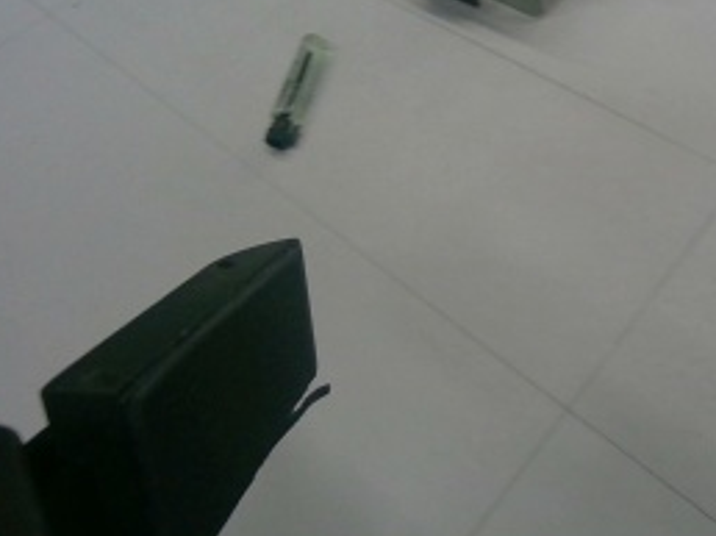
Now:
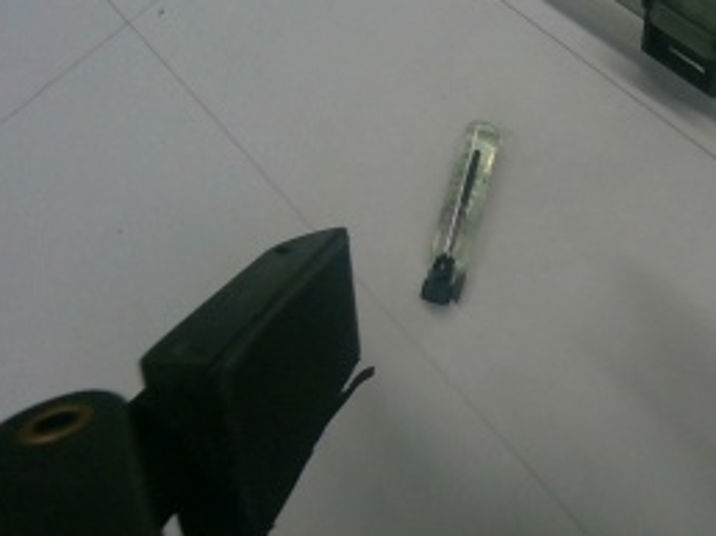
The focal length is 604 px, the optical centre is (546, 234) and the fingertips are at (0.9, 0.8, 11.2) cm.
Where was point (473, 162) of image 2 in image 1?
[306, 58]
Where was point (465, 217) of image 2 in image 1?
[299, 92]
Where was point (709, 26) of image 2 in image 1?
out of view
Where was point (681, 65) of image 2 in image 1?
out of view
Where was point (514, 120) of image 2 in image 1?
[341, 40]
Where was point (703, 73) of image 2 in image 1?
out of view
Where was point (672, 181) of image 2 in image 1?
[448, 60]
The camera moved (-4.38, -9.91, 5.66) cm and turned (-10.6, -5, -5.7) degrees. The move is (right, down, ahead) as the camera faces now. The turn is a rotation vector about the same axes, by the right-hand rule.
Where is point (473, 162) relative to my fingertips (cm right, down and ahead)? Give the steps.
In image 1: (306, 58)
Lens distortion: small
Corrected for the turn = (306, 58) rotated by (10.6, 5, 5.7) degrees = (374, -86)
Shift in y = -86 - 162 = -248 px
Pixels from centre = -86 - 234 = -320 px
Depth = (focal length · move down - pixels from centre · move ahead) / shift = (604 · (-9.91) - (-320) · 5.66) / (-248) = (-5985.64 - (-1811.2)) / (-248) = -4174.44 / (-248) = 16.8 cm
Right of the camera = (x - centre x) · depth / focal length = (473 - 546) · 16.8 / 604 = -2.0 cm
Down from the camera = (y - centre y) · depth / focal length = (162 - 234) · 16.8 / 604 = -2.0 cm
From the fingertips = (right, down, depth) - fingertips = (-2.0, -2.0, 16.8) - (0.9, 0.8, 11.2) = (-2.9, -2.8, 5.6) cm
Would the fingertips close on that exact spot? no
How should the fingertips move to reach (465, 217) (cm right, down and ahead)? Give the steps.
In image 1: (299, 92)
Lens distortion: small
Corrected for the turn = (299, 92) rotated by (10.6, 5, 5.7) degrees = (366, -49)
Shift in y = -49 - 217 = -266 px
Pixels from centre = -49 - 234 = -283 px
Depth = (focal length · move down - pixels from centre · move ahead) / shift = (604 · (-9.91) - (-283) · 5.66) / (-266) = (-5985.64 - (-1601.78)) / (-266) = -4383.86 / (-266) = 16.5 cm
Right of the camera = (x - centre x) · depth / focal length = (465 - 546) · 16.5 / 604 = -2.2 cm
Down from the camera = (y - centre y) · depth / focal length = (217 - 234) · 16.5 / 604 = -0.5 cm
From the fingertips = (right, down, depth) - fingertips = (-2.2, -0.5, 16.5) - (0.9, 0.8, 11.2) = (-3.1, -1.3, 5.3) cm
Would the fingertips close on that exact spot? no
